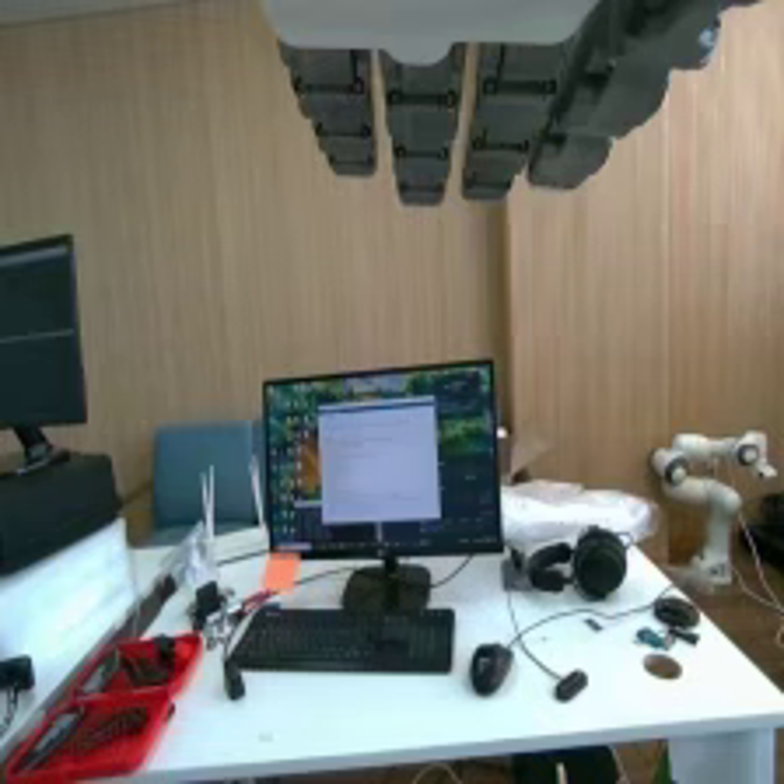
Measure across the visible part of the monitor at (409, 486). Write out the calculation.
Physical size ≈ 52.4 cm
Endpoints: (266, 494), (493, 482)
Size in pixels = √((493 - 266)² + (494 - 482)²) = 227 px
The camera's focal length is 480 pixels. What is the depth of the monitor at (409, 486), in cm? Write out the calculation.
Distance from the camera = focal length × physical size / size in pixels = 480 × 52.4 / 227 = 110.8 cm
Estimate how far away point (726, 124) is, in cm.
255.5
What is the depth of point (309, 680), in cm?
88.2
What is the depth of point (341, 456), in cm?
110.2
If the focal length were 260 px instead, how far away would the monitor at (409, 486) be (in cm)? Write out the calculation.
Distance from the camera = focal length × physical size / size in pixels = 260 × 52.4 / 227 = 60.0 cm
